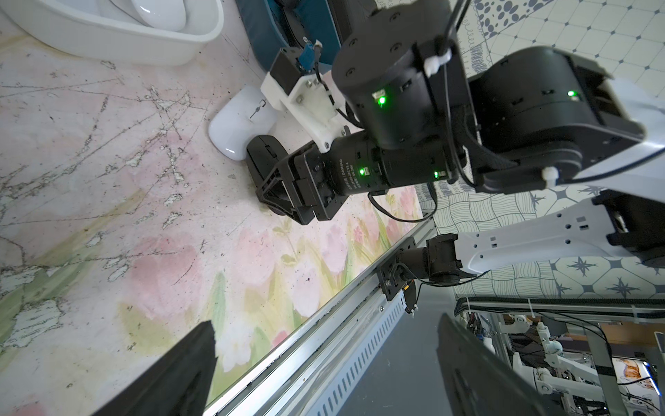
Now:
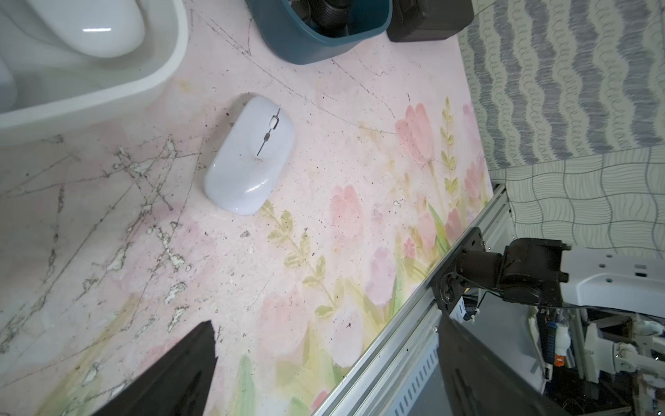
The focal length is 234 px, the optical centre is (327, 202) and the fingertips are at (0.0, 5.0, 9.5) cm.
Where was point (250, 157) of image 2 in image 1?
[245, 117]
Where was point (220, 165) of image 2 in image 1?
[221, 118]
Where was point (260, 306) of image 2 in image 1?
[237, 236]
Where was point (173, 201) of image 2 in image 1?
[182, 134]
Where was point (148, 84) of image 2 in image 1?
[195, 38]
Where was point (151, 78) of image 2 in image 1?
[197, 36]
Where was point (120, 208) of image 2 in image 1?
[144, 125]
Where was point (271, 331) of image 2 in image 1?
[244, 260]
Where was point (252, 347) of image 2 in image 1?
[227, 268]
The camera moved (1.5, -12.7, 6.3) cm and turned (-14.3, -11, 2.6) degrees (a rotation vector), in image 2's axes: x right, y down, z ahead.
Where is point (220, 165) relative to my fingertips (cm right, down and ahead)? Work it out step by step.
Match in image 1: (221, 118)
Lens distortion: small
With the camera's turn undone = (221, 118) rotated by (14.3, 11, -2.6) degrees = (257, 58)
Shift in y = 58 - 165 = -107 px
Pixels from centre = 58 - 202 = -144 px
Depth = (focal length * move down - pixels from centre * move ahead) / shift = (234 * (-12.7) - (-144) * 6.3) / (-107) = (-2971.8 - (-907.2)) / (-107) = -2064.6 / (-107) = 19.3 cm
Right of the camera ~ -8.8 cm
Down from the camera ~ -2.9 cm
From the fingertips = (right, down, depth) - fingertips = (-8.8, -2.9, 19.3) - (0.0, 5.0, 9.5) = (-8.8, -7.9, 9.8) cm
Between the fingers? no
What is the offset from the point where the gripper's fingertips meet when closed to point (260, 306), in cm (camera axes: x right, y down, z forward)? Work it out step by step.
Match in image 1: (237, 236)
Lens distortion: small
With the camera's turn undone = (237, 236) rotated by (14.3, 11, -2.6) degrees = (286, 180)
Shift in y = 180 - 306 = -126 px
Pixels from centre = 180 - 202 = -22 px
Depth = (focal length * move down - pixels from centre * move ahead) / shift = (234 * (-12.7) - (-22) * 6.3) / (-126) = (-2971.8 - (-138.6)) / (-126) = -2833.2 / (-126) = 22.5 cm
Right of the camera ~ -6.5 cm
Down from the camera ~ 9.4 cm
From the fingertips = (right, down, depth) - fingertips = (-6.5, 9.4, 22.5) - (0.0, 5.0, 9.5) = (-6.5, 4.4, 13.0) cm
Between the fingers? no
